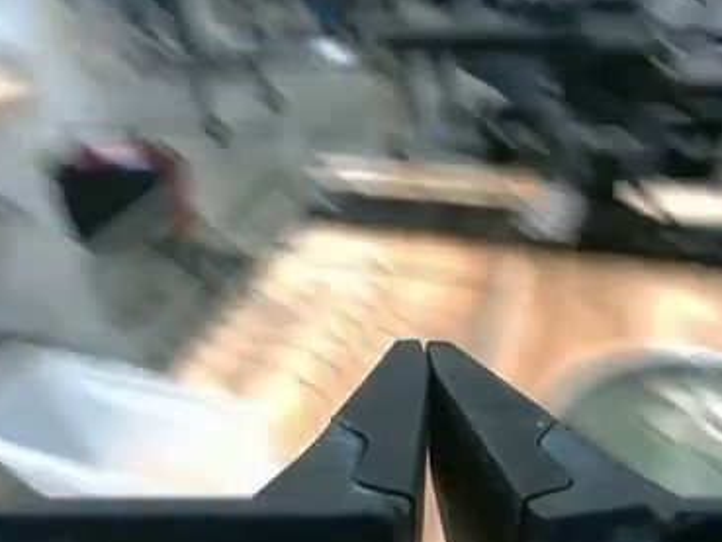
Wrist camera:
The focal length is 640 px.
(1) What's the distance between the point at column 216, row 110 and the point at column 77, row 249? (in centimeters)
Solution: 146.2 cm
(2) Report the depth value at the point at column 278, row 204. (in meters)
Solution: 2.696 m
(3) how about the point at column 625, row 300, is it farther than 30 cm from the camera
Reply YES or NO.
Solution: YES
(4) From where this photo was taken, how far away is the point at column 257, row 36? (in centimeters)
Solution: 365.8 cm
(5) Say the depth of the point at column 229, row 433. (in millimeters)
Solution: 373 mm
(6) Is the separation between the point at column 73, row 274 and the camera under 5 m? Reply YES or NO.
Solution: YES
